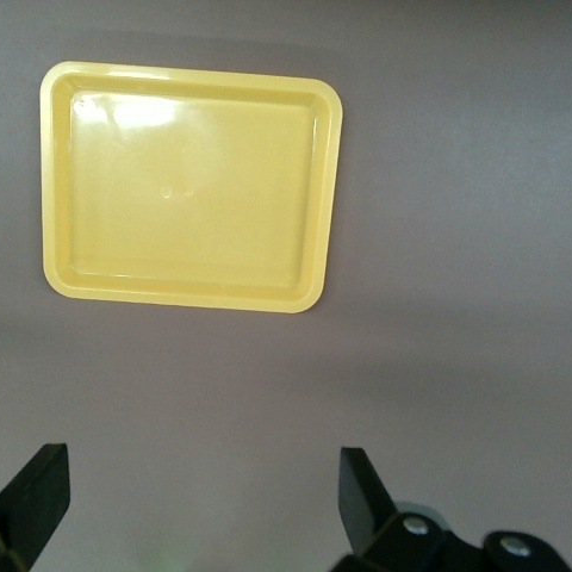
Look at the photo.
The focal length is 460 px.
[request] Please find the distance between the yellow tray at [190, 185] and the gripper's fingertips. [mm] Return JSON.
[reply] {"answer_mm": 433}
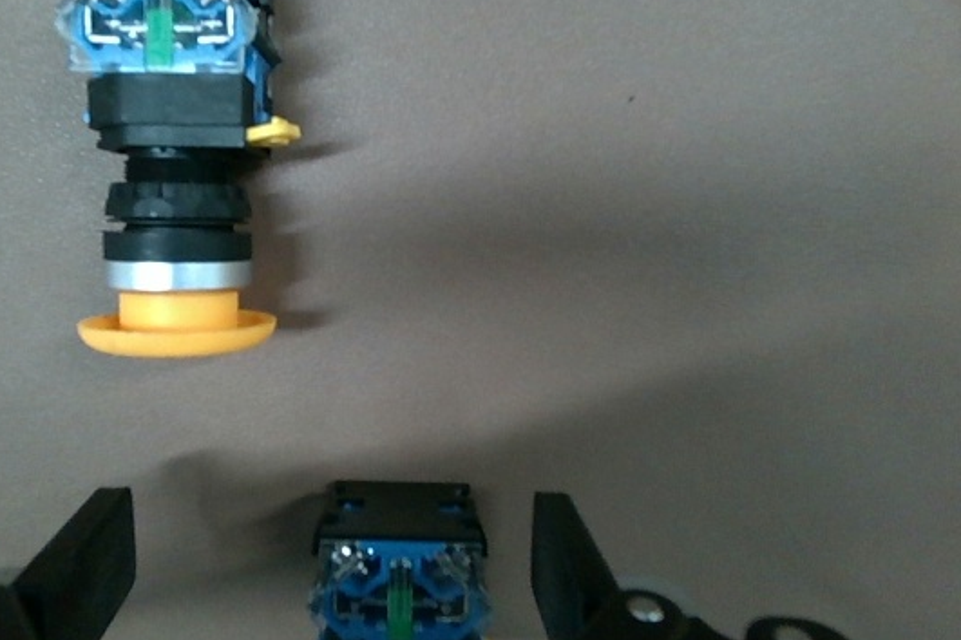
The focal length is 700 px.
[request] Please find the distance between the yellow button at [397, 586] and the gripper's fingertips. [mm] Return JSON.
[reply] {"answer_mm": 28}
